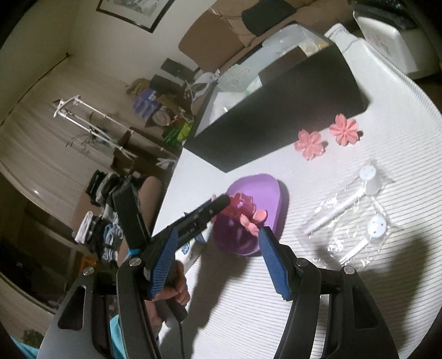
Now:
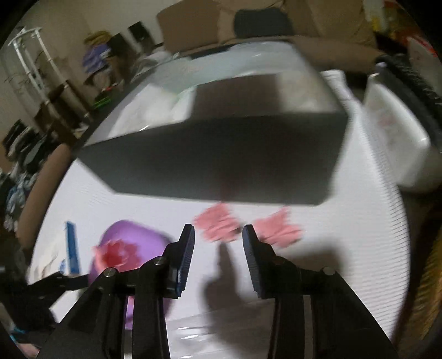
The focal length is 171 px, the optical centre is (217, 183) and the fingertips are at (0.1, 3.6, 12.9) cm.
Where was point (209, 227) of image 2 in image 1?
[304, 148]
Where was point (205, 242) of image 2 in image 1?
[305, 162]
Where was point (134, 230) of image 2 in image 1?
[249, 181]
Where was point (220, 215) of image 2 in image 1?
[307, 134]
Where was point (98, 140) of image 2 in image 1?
[204, 128]
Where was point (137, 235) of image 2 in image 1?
[252, 184]
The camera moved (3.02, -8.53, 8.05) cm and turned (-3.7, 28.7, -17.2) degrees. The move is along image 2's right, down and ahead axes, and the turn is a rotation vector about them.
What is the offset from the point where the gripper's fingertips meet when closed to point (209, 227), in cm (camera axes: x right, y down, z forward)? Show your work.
Same point in image 1: (304, 148)
Lens distortion: large, but it mostly cancels out here
Corrected for the turn = (304, 148) rotated by (3.7, -28.7, 17.2) degrees = (220, 154)
Parallax in y = 154 - 227 = -73 px
Pixels from centre = 154 - 183 = -29 px
Depth = (focal length * move down - pixels from centre * move ahead) / parallax = (171 * (-8.53) - (-29) * 8.05) / (-73) = (-1458.63 - (-233.45)) / (-73) = -1225.18 / (-73) = 16.8 cm
Right of the camera ~ -0.8 cm
Down from the camera ~ 4.5 cm
Offset = (right, down, depth) - fingertips = (-0.8, 4.5, 16.8) - (0.1, 3.6, 12.9) = (-0.9, 0.9, 3.9) cm
Would the fingertips close on that exact spot? no
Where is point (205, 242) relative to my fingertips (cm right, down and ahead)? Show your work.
Same point in image 1: (305, 162)
Lens distortion: large, but it mostly cancels out here
Corrected for the turn = (305, 162) rotated by (3.7, -28.7, 17.2) degrees = (217, 166)
Parallax in y = 166 - 242 = -76 px
Pixels from centre = 166 - 183 = -17 px
Depth = (focal length * move down - pixels from centre * move ahead) / parallax = (171 * (-8.53) - (-17) * 8.05) / (-76) = (-1458.63 - (-136.85)) / (-76) = -1321.78 / (-76) = 17.4 cm
Right of the camera ~ -1.2 cm
Down from the camera ~ 6.3 cm
Offset = (right, down, depth) - fingertips = (-1.2, 6.3, 17.4) - (0.1, 3.6, 12.9) = (-1.3, 2.7, 4.5) cm
Would the fingertips close on that exact spot? no
